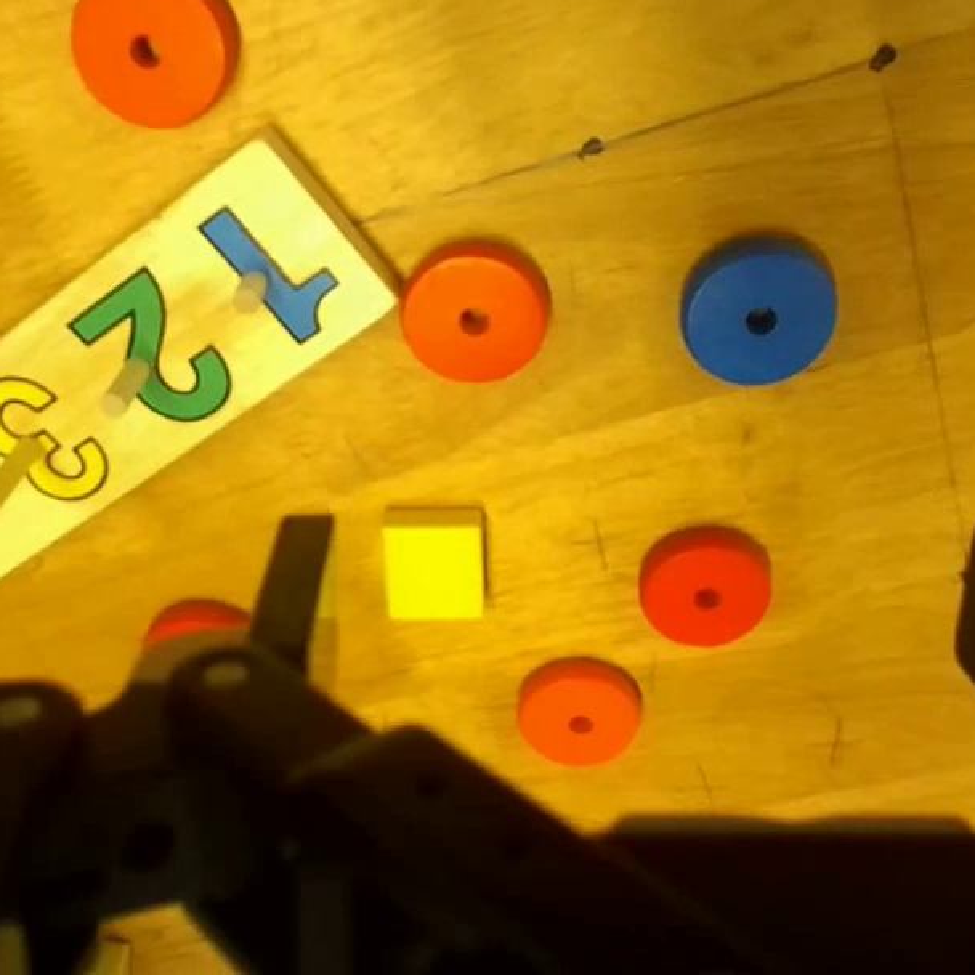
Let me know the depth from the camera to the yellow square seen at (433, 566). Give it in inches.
13.1 in
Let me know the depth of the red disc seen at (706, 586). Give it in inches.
13.0 in
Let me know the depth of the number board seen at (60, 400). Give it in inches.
12.3 in
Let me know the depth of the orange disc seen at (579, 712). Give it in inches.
14.1 in
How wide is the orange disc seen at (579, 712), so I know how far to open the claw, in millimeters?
38 mm
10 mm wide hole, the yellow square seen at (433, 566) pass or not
No
